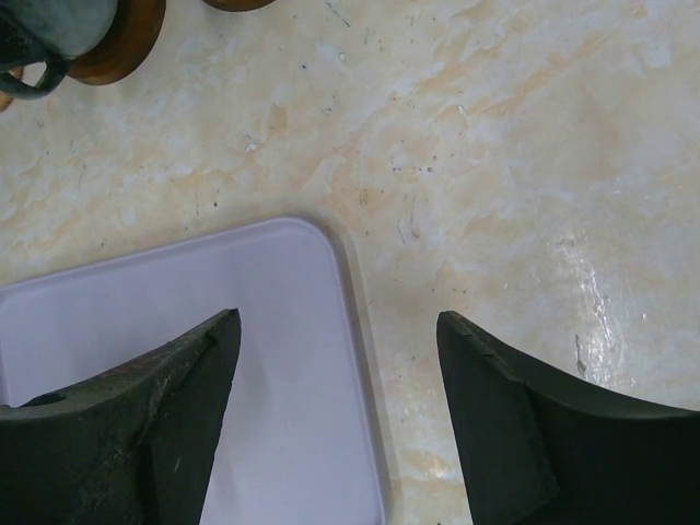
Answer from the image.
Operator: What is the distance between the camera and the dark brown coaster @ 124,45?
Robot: 30.3 cm
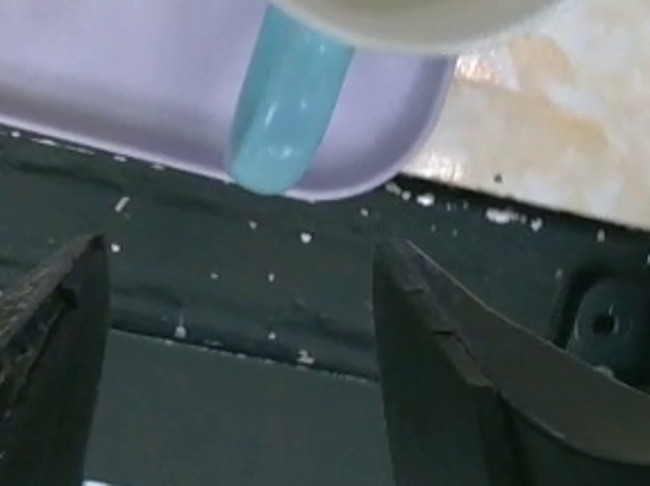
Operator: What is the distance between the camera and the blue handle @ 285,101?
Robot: 16.0 cm
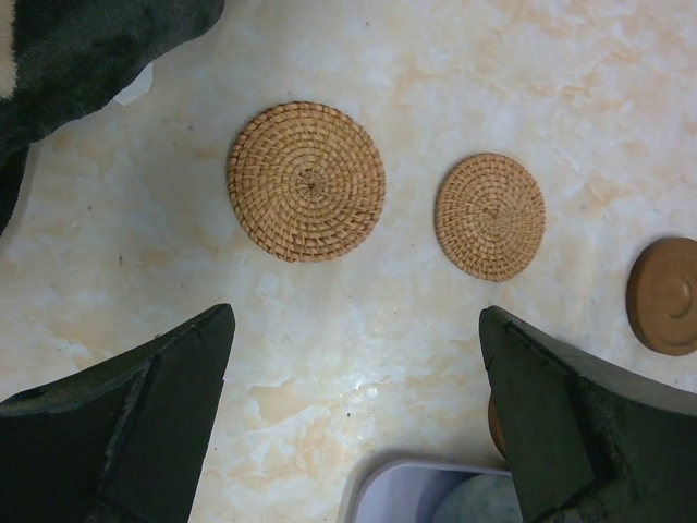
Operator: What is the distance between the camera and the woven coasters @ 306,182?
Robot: 28.3 cm
